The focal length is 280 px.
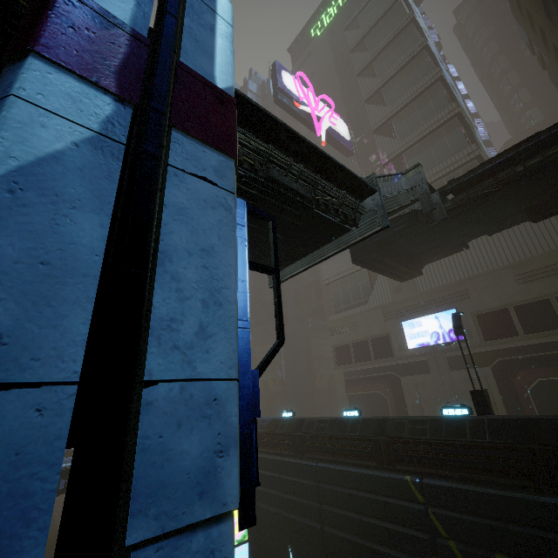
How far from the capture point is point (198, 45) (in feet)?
12.3

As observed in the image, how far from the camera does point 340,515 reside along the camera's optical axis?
14.0 m

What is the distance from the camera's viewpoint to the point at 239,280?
3.19m

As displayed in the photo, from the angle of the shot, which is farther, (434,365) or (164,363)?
(434,365)

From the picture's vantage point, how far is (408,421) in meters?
13.4

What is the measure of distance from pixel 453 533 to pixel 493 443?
11.9ft

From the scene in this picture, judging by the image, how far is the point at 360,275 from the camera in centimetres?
3497

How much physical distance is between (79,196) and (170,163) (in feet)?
3.09

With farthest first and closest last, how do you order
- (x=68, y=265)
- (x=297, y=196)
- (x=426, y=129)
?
(x=426, y=129)
(x=297, y=196)
(x=68, y=265)

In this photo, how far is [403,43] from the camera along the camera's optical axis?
122 ft

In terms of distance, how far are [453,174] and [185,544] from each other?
3492cm

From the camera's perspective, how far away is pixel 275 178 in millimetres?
6578

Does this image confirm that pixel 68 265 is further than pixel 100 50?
No

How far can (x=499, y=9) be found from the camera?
69625mm

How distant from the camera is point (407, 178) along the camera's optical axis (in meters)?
13.8

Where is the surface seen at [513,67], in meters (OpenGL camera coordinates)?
(54.43, 48.97, -64.62)

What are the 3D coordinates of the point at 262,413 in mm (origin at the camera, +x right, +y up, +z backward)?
(-2471, -20640, -42750)

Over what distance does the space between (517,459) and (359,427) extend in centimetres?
672

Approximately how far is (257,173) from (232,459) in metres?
5.67

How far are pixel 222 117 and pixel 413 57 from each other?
44391mm

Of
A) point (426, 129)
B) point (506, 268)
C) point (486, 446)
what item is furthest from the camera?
point (426, 129)

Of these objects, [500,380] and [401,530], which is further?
[500,380]

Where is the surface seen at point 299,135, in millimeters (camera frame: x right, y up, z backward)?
(476, 3329, -6477)
